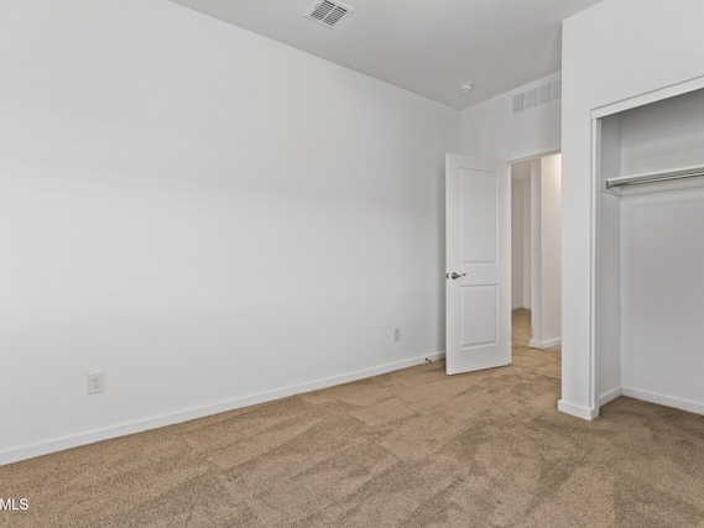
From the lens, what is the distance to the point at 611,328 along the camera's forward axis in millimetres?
2971

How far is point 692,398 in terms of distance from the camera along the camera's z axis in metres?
2.75

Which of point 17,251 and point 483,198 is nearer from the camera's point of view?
point 17,251

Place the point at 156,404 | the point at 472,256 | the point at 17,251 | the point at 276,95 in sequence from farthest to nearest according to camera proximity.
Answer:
the point at 472,256 → the point at 276,95 → the point at 156,404 → the point at 17,251

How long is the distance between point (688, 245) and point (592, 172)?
2.89ft

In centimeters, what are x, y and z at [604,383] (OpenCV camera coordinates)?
(184, 88, 289)

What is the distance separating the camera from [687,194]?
8.92 feet

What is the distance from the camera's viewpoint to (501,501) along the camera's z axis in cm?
171

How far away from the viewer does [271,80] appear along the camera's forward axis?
2.90 m

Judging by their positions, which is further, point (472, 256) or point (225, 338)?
point (472, 256)

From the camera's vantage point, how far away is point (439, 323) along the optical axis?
4093 millimetres

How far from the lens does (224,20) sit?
2654 millimetres

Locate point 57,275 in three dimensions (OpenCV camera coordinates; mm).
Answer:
(-1636, 62, 2064)

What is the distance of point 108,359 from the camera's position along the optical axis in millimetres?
2228

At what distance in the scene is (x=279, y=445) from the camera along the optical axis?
2.19m

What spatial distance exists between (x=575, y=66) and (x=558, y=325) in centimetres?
323

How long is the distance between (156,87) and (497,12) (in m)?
2.32

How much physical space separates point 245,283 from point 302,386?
3.14 feet

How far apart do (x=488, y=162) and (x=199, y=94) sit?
268 cm

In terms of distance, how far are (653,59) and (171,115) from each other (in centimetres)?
297

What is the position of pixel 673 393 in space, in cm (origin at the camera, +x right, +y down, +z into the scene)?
(229, 93, 284)

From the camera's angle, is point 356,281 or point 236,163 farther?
point 356,281

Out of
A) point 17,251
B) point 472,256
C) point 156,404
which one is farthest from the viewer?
point 472,256
